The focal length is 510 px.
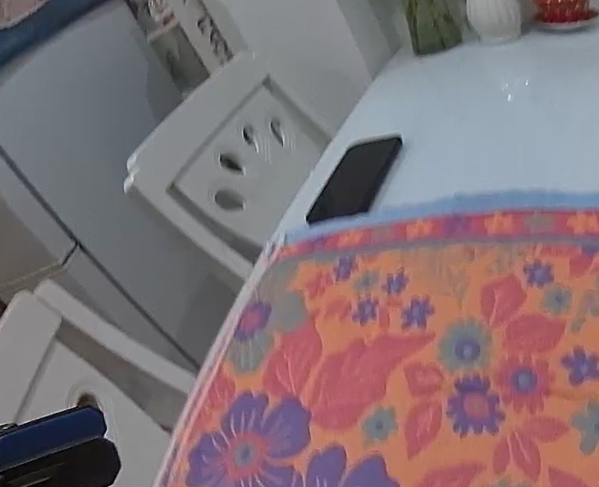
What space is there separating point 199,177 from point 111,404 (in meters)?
0.303

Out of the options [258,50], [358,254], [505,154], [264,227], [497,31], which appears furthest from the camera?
[258,50]

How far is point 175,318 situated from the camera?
1199 mm

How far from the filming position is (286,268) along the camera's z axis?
1.687 feet

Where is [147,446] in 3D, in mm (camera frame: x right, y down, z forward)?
(-180, 209, 519)

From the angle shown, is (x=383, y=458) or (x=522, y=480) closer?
(x=522, y=480)

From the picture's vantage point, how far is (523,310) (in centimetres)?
33.5

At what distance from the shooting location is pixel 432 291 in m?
0.391

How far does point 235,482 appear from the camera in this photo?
349mm

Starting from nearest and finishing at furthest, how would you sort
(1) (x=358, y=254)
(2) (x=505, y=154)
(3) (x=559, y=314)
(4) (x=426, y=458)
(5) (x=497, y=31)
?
(4) (x=426, y=458) < (3) (x=559, y=314) < (1) (x=358, y=254) < (2) (x=505, y=154) < (5) (x=497, y=31)

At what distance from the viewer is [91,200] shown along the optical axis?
1044mm

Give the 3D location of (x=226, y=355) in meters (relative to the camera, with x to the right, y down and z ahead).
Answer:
(-0.071, 0.101, 0.467)

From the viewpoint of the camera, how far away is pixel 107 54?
1081mm

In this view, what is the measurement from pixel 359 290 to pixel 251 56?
527mm

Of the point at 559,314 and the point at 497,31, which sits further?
the point at 497,31

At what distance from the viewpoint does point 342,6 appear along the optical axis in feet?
2.707

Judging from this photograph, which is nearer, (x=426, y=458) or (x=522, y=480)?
(x=522, y=480)

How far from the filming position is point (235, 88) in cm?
75.8

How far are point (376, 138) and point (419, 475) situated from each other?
0.499 meters

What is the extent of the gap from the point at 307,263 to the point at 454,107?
32.7 cm

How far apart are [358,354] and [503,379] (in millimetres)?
120

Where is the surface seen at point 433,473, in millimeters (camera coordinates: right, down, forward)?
(79, 139, 275)

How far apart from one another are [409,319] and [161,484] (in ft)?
0.835
